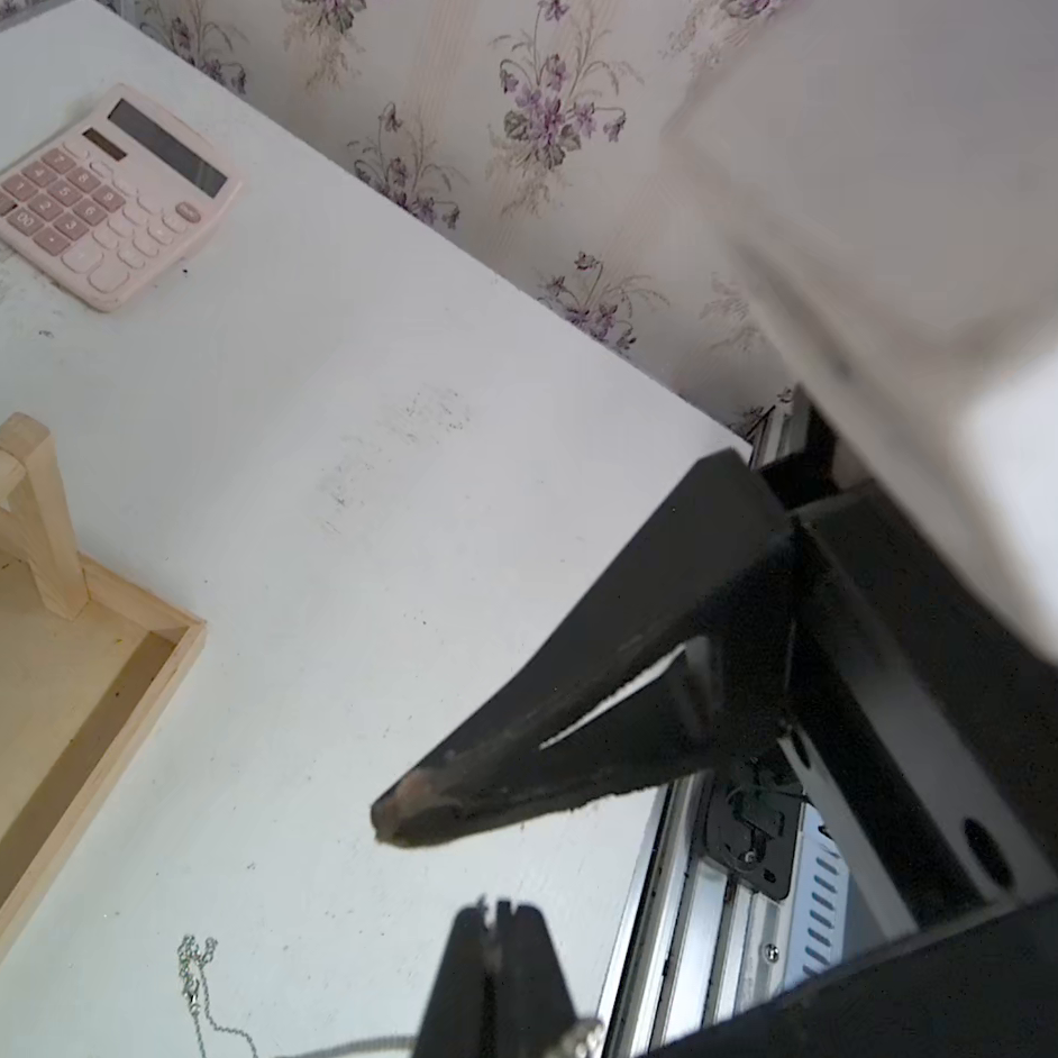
Determine whether the pink calculator is narrower than 0.29 meters. Write 1 for yes and 0 for no.
Answer:
1
Give me the range from the camera to the pink calculator. A rough figure will do. Reply in plain English.
Answer:
Depth: 0.53 meters.
